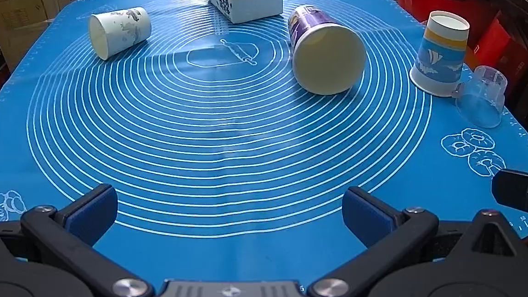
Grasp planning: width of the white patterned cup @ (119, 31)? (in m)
0.059 meters
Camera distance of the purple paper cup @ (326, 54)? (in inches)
13.5 inches
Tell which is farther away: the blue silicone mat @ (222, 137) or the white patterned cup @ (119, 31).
the white patterned cup
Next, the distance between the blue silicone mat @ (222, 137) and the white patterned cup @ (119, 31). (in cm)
23.0 centimeters
